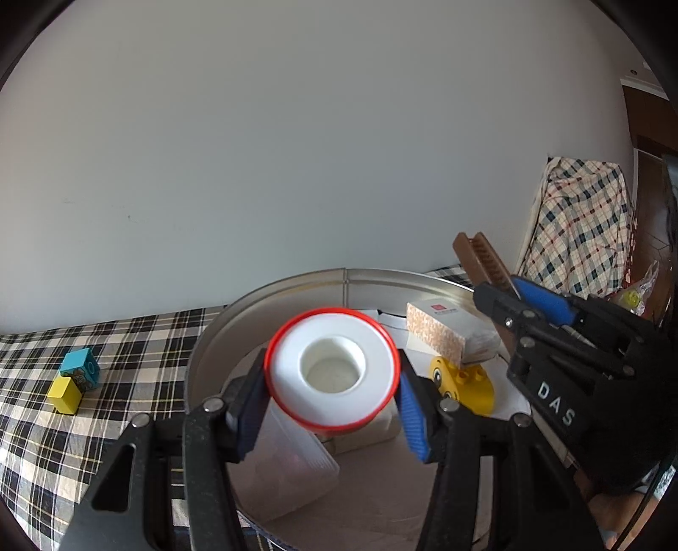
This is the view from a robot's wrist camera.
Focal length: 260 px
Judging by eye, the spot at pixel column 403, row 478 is 0.127 meters from the camera.
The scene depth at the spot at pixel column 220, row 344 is 0.181 meters.
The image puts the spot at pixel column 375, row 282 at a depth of 0.273 meters.
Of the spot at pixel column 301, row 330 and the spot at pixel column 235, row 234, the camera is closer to the spot at pixel column 301, row 330.
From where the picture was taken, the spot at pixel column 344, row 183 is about 0.321 meters away.
